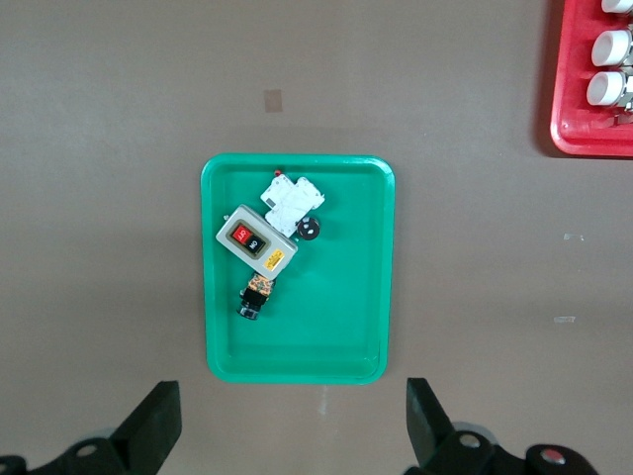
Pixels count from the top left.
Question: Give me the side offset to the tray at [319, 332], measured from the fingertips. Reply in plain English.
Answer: Should be 1 cm to the right.

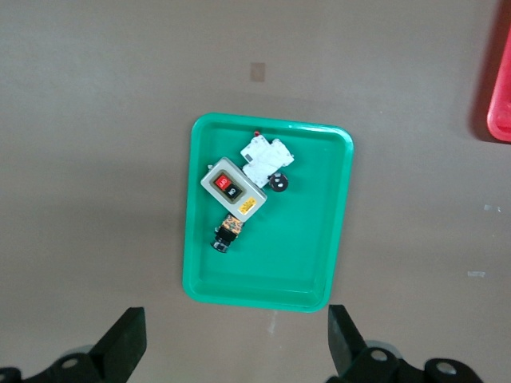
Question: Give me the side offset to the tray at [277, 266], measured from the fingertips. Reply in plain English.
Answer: Should be 5 cm to the right.

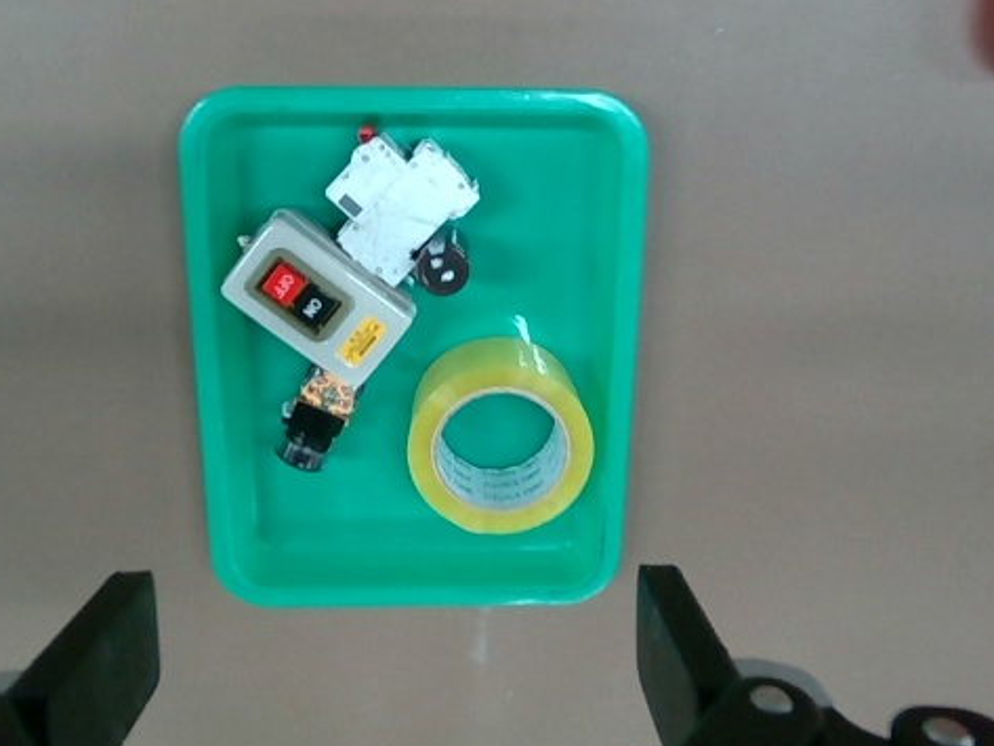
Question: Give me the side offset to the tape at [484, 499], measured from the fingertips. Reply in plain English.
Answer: Should be 3 cm to the right.

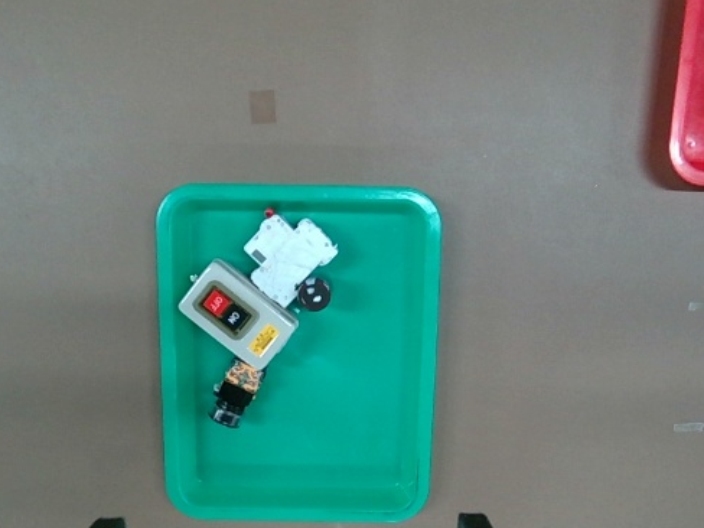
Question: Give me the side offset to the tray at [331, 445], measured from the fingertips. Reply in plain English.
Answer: Should be 1 cm to the right.

